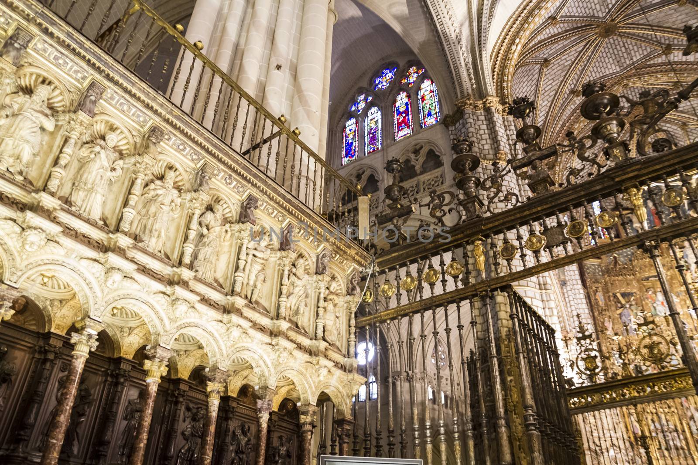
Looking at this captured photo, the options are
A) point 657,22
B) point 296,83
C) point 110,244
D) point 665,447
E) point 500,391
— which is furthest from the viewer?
point 657,22

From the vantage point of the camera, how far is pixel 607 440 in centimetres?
1495

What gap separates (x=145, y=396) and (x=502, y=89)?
14.7 m

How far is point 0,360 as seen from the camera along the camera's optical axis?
13.1ft

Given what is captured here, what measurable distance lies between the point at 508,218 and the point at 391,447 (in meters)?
2.88

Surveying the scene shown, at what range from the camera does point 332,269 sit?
6.40 m

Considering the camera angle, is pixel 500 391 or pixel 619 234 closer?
pixel 500 391

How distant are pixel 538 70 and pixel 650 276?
929 cm

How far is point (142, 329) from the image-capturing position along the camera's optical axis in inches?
192

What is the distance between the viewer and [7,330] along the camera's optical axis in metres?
4.08

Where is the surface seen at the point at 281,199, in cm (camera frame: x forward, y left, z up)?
(570, 78, 37)

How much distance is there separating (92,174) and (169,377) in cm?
228

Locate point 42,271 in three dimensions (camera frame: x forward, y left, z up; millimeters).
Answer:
(3557, 2185, -277)

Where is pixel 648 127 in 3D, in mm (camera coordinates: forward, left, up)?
(5430, -3259, 1151)

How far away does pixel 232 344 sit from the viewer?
4.64 meters

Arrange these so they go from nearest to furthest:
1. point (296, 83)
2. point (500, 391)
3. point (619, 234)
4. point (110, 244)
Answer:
point (110, 244) < point (500, 391) < point (296, 83) < point (619, 234)

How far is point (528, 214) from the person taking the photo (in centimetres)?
579

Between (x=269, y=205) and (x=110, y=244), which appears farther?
(x=269, y=205)

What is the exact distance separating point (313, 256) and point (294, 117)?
3528 millimetres

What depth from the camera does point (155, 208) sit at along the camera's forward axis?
14.8 ft

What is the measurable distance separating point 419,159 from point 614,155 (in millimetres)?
10947

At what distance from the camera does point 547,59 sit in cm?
1933
